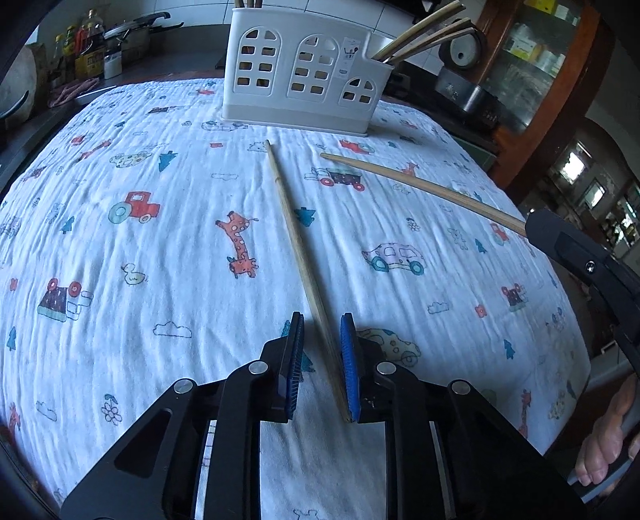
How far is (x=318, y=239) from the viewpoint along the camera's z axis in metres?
0.17

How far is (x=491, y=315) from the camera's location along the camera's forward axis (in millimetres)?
171

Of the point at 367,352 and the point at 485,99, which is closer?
the point at 367,352

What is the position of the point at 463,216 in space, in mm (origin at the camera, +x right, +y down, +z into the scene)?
(161, -49, 248)

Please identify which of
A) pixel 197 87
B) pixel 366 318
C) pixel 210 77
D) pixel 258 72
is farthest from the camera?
pixel 210 77

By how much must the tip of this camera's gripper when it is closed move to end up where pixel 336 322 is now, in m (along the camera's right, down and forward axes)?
(0.008, 0.001, 0.005)

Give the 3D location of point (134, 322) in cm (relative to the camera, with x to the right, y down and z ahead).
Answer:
(-10.2, 3.4, 10.2)

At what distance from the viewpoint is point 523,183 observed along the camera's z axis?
82.9cm

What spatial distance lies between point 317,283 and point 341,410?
0.07m

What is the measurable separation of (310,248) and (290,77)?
7.92 inches

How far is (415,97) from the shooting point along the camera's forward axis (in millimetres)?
763

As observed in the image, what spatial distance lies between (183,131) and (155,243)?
16.3 cm

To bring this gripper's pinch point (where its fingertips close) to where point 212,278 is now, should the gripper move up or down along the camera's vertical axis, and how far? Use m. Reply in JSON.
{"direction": "up", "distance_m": 0.024}

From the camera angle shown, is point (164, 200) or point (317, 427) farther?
point (164, 200)

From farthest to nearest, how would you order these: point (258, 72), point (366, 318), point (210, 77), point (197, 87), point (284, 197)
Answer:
1. point (210, 77)
2. point (197, 87)
3. point (258, 72)
4. point (284, 197)
5. point (366, 318)

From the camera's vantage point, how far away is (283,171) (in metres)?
0.20

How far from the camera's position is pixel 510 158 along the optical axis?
2.588ft

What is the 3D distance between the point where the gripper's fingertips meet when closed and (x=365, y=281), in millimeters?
44

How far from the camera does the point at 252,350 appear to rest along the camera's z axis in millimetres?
115

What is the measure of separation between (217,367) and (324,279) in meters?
0.08

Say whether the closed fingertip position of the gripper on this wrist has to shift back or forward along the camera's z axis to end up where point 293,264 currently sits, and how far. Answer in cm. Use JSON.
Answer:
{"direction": "forward", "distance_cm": 2.1}

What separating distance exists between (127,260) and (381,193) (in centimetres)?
21.5

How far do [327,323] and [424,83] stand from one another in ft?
4.59

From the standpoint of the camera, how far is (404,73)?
93.7 cm

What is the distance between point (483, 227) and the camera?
0.825 ft

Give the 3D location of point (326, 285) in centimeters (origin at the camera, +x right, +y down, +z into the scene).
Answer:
(0.2, 1.6, 14.8)
